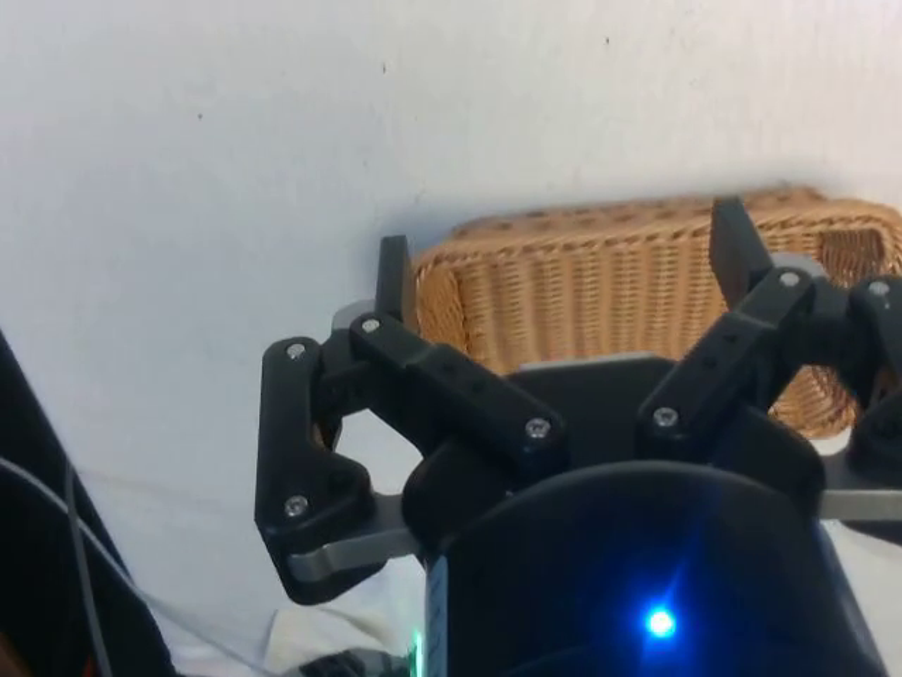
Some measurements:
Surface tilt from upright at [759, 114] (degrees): 90
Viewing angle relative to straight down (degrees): 40
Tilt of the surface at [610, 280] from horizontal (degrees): 2
